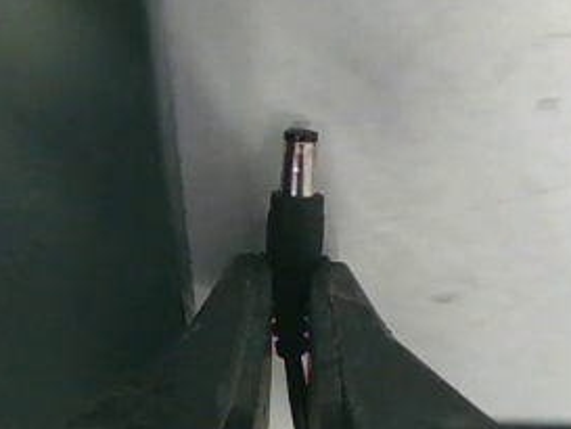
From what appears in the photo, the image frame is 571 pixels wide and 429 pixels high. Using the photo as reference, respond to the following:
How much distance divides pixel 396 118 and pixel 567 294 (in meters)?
0.048

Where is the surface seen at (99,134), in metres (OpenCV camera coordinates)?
(-0.024, -0.010, 0.117)

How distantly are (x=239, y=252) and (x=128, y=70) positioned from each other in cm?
4.5

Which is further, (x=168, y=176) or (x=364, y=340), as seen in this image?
(x=168, y=176)

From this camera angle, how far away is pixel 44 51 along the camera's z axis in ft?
0.362

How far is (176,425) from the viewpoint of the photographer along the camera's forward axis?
0.080m

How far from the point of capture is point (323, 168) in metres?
0.142

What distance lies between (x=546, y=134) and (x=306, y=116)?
0.127ft

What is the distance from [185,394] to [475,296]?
0.269 ft

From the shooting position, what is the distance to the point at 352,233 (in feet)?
0.489

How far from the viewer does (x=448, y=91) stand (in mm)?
137

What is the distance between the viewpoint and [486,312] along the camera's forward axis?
0.160 m

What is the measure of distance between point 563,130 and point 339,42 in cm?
3.9

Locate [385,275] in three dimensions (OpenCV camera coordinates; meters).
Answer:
(0.017, 0.010, 0.154)

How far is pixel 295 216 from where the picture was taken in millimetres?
138

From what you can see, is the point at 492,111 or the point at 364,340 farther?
the point at 492,111

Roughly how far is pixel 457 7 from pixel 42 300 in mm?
72

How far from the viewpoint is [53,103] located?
114 mm

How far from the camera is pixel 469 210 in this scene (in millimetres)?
149

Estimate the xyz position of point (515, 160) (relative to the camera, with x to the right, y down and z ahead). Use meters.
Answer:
(0.037, -0.009, 0.144)
